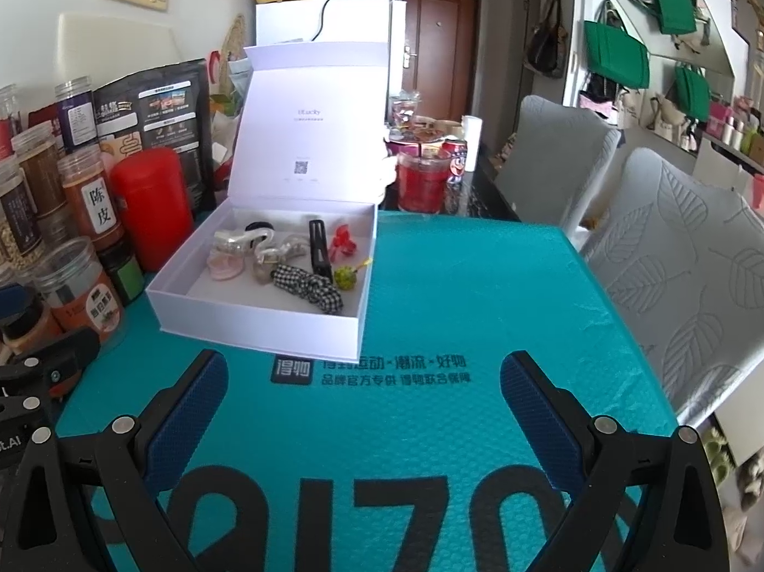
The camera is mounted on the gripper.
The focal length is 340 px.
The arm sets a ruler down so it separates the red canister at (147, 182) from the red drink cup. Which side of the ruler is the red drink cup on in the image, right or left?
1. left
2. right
2
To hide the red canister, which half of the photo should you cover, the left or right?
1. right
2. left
2
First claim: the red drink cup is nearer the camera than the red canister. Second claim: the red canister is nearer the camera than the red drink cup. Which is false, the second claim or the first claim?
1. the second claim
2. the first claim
2
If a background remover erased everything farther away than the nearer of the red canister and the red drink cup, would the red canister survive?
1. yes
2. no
1
